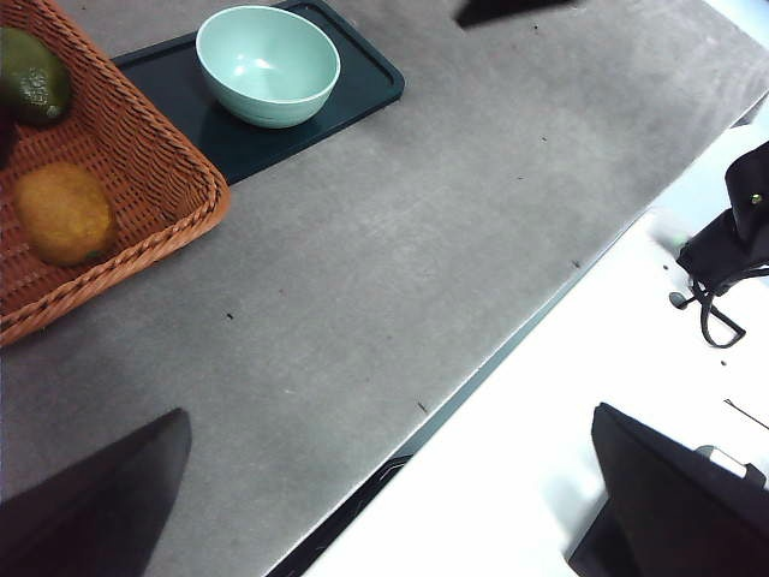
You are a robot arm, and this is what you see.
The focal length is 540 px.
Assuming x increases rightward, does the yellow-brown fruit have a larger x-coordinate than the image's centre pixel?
no
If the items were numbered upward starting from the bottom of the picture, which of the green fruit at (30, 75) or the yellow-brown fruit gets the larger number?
the green fruit
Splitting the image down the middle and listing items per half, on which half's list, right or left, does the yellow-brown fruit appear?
left
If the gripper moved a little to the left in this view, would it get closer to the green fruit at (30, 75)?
yes
